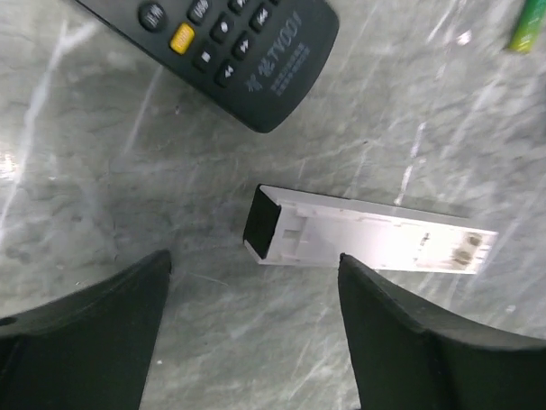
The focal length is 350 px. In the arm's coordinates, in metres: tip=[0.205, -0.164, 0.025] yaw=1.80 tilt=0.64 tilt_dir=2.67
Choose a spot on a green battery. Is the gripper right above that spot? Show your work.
Green battery: pixel (527, 29)
Going straight down, the gripper lands at: (249, 256)
Error right in the image ≈ 0.149 m
Error up in the image ≈ 0.095 m
Image right, in the arm's axes = (cos(yaw), sin(yaw)) = (cos(1.80), sin(1.80)) = (-0.227, 0.974)
Image up, in the arm's axes = (-sin(yaw), cos(yaw)) = (-0.974, -0.227)
Move = error right × image right + error up × image up = 0.149 × (-0.227, 0.974) + 0.095 × (-0.974, -0.227) = (-0.126, 0.124) m
New position = tip + move = (0.205, -0.164) + (-0.126, 0.124) = (0.079, -0.040) m
Length of the move = √((-0.126)² + 0.124²) = 0.177 m
Lined up (within 0.02 m)? 0.177 ≥ 0.02, so no
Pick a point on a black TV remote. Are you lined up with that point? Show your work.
Black TV remote: pixel (255, 54)
Going straight down, the gripper lands at: (249, 256)
Error right in the image ≈ -0.003 m
Error up in the image ≈ 0.079 m
Image right, in the arm's axes = (cos(yaw), sin(yaw)) = (cos(1.80), sin(1.80)) = (-0.227, 0.974)
Image up, in the arm's axes = (-sin(yaw), cos(yaw)) = (-0.974, -0.227)
Move = error right × image right + error up × image up = -0.003 × (-0.227, 0.974) + 0.079 × (-0.974, -0.227) = (-0.076, -0.021) m
New position = tip + move = (0.205, -0.164) + (-0.076, -0.021) = (0.129, -0.185) m
Length of the move = √((-0.076)² + (-0.021)²) = 0.079 m
Lined up (within 0.02 m)? 0.079 ≥ 0.02, so no
